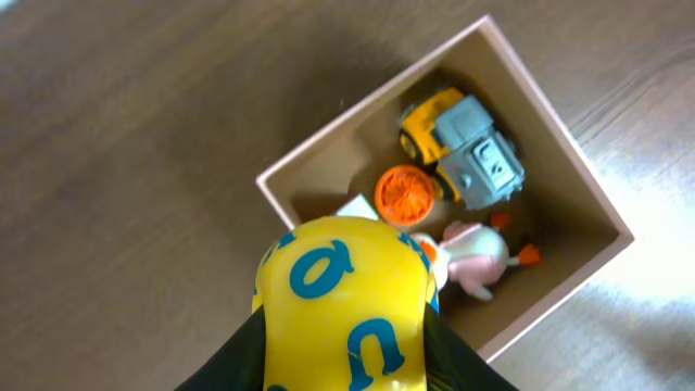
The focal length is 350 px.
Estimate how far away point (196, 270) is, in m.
0.317
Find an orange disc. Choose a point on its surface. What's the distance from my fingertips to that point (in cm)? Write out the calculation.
Where the fingertips would meet: pixel (344, 321), depth ≈ 9.5 cm
Orange disc: pixel (404, 194), depth ≈ 30.3 cm
Forward = object depth − fingertip depth = 30.3 − 9.5 = 20.8 cm
Right of the fingertips ≈ 4.9 cm
Down from the fingertips ≈ -3.5 cm
Distance = √(forward² + right² + down²) = √(20.8² + 4.9² + (-3.5)²) = 21.7 cm
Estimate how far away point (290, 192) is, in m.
0.319
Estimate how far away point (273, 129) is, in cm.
32.2
